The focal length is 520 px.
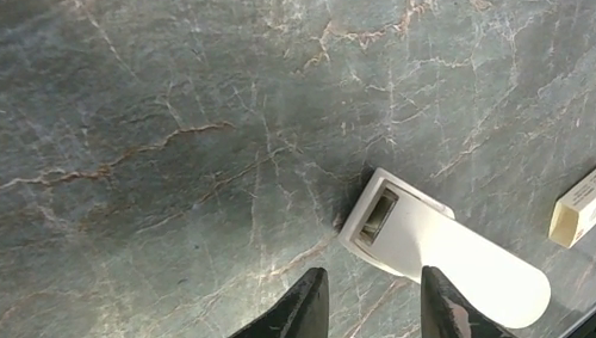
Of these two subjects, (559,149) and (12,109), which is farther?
(559,149)

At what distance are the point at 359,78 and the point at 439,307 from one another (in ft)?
0.241

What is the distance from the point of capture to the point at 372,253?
6.30 inches

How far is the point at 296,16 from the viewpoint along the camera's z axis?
130 millimetres

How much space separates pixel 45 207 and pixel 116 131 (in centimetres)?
2.1

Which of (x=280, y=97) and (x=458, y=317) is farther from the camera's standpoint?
(x=280, y=97)

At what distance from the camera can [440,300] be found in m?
0.107

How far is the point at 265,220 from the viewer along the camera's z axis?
5.96 inches

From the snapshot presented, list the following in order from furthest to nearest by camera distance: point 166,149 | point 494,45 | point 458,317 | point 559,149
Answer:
1. point 559,149
2. point 494,45
3. point 166,149
4. point 458,317

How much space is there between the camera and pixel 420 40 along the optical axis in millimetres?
160

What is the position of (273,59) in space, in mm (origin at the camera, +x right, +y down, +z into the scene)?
(-5, -27, 132)

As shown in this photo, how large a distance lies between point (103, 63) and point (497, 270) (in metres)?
0.123

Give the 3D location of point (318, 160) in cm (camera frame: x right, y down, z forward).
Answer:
(0.7, -0.2, 15.5)

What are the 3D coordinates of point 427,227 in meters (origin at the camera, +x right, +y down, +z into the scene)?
(0.040, 0.018, 0.156)

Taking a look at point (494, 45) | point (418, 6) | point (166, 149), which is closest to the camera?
point (166, 149)

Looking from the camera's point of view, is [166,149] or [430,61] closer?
[166,149]

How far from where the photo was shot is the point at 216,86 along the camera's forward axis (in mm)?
125

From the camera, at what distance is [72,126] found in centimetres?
11.0

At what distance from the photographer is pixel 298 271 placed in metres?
0.170

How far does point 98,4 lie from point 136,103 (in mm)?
20

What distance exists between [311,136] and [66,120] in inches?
2.48

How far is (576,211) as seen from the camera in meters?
0.277

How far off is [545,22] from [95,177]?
0.574 ft
